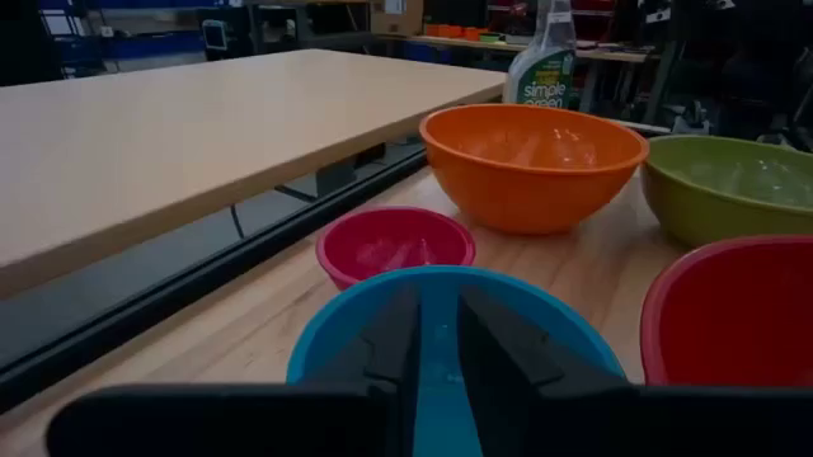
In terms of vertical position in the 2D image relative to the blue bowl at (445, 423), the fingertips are further up.
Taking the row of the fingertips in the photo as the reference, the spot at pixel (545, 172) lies above it.
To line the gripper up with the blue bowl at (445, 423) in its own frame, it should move 10 millimetres to the right and 125 millimetres down.
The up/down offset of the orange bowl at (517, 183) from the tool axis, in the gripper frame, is 23 millimetres down.
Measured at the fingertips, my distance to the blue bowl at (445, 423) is 152 millimetres.
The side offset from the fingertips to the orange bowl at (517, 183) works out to 79 millimetres to the right.
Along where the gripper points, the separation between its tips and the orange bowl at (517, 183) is 242 millimetres.
